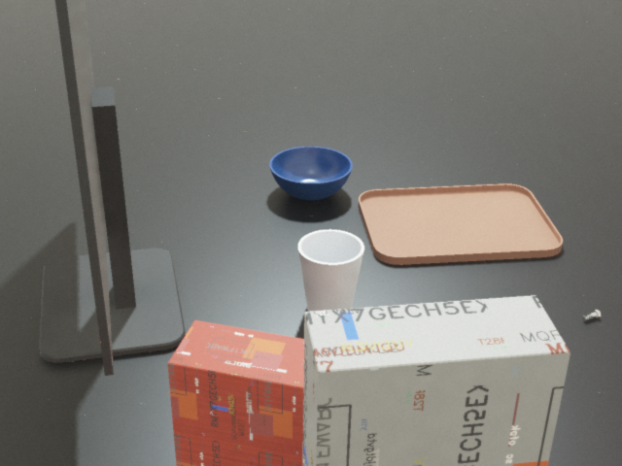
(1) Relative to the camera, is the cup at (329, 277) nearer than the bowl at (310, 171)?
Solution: Yes.
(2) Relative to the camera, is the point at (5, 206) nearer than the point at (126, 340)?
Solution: No.
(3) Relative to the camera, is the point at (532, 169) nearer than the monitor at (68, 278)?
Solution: No.
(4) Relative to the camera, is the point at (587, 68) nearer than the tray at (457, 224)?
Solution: No.
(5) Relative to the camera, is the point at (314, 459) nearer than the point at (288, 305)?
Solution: Yes.
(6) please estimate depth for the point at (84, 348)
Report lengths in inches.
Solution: Approx. 41.7in.
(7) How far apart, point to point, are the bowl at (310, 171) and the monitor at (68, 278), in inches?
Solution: Approx. 17.3in.
